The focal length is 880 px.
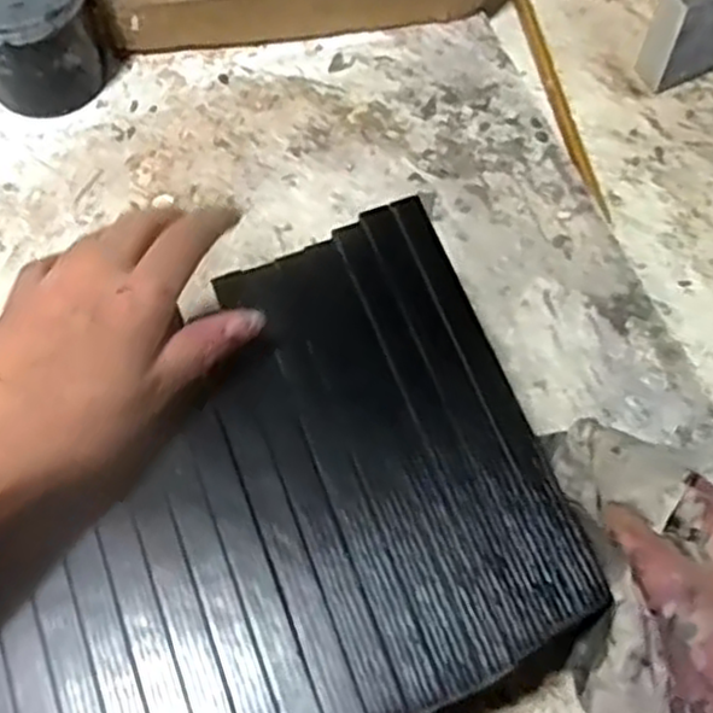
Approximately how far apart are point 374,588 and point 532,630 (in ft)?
0.21

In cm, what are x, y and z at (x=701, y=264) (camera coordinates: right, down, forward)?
(21.3, -5.6, 54.8)

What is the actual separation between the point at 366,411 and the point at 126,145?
0.28 m

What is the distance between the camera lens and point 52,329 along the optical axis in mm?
326

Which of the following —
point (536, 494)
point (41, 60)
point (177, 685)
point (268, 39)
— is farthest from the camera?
point (268, 39)

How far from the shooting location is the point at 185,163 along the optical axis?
1.812ft

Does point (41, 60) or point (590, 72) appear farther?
point (590, 72)

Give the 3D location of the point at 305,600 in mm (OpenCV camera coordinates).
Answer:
(-20, 97, 343)

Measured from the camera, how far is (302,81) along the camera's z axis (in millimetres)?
586

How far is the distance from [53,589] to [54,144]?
32.1 centimetres

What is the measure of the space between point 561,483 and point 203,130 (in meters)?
0.34

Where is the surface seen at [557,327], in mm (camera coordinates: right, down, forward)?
(116, -16, 507)

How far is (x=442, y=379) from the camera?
385 mm

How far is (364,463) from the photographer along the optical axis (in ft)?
1.21

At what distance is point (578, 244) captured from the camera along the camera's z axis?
53.2 centimetres

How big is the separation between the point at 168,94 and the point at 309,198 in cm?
12.5

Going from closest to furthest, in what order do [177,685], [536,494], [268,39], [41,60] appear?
1. [177,685]
2. [536,494]
3. [41,60]
4. [268,39]

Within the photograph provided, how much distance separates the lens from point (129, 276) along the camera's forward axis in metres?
0.35

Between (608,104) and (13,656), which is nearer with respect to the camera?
(13,656)

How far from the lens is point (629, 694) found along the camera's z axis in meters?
0.34

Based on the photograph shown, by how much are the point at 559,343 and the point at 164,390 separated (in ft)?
0.82

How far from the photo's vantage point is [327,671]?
13.03 inches

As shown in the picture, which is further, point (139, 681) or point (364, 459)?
point (364, 459)
